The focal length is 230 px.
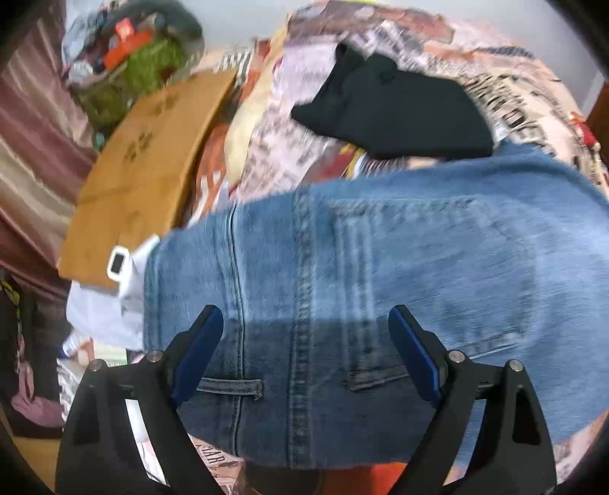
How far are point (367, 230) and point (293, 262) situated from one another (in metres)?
0.054

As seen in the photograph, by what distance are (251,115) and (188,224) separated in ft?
0.557

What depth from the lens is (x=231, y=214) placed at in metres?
0.171

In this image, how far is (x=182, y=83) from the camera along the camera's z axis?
0.428 m

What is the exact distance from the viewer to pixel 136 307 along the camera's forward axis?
0.202 meters

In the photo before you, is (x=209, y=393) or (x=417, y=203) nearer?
(x=209, y=393)

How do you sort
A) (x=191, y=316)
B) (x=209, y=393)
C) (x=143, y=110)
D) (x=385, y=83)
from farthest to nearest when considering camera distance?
(x=143, y=110)
(x=385, y=83)
(x=191, y=316)
(x=209, y=393)

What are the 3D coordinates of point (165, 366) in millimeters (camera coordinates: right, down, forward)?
(-47, 41, 61)

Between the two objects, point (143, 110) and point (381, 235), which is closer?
point (381, 235)

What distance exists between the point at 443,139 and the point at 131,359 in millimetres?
565

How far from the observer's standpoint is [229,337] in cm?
14.1

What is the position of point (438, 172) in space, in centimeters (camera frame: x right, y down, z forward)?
(10.6, -5.9, 15.9)

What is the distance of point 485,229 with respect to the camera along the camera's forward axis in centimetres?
12.2

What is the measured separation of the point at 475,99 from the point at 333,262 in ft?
1.241

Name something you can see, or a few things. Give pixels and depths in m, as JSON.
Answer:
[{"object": "jeans", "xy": [381, 267], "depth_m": 0.145}, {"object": "printed quilt", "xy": [289, 152], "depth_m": 0.217}, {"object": "wooden board", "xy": [149, 164], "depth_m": 0.308}, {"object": "black garment", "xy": [396, 110], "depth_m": 0.259}]

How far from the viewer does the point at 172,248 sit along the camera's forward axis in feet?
0.557

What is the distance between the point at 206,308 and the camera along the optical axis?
10.0 cm

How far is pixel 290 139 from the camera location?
0.232 m
